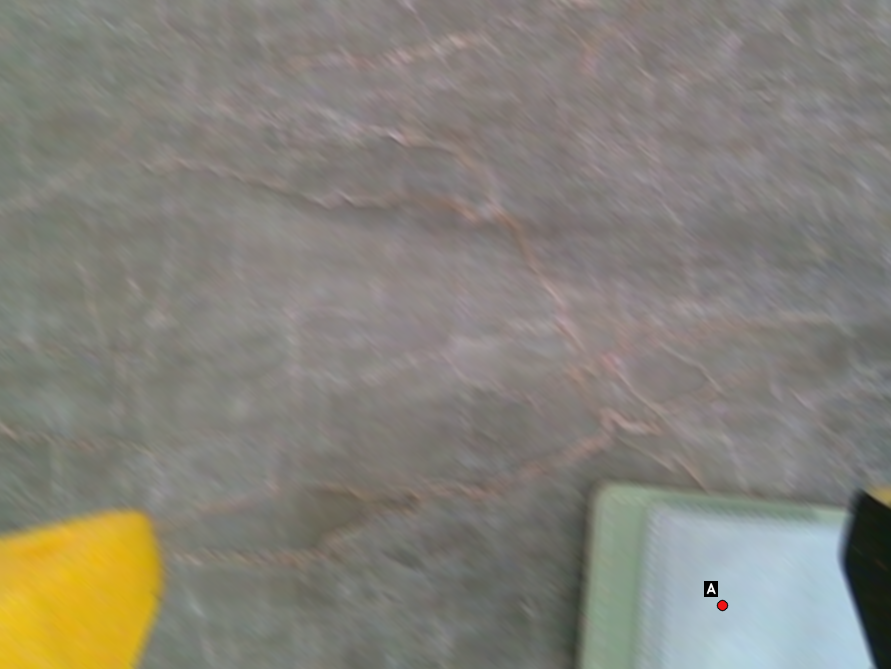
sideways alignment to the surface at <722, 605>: Right by 54 millimetres.
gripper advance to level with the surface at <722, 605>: 47 millimetres.
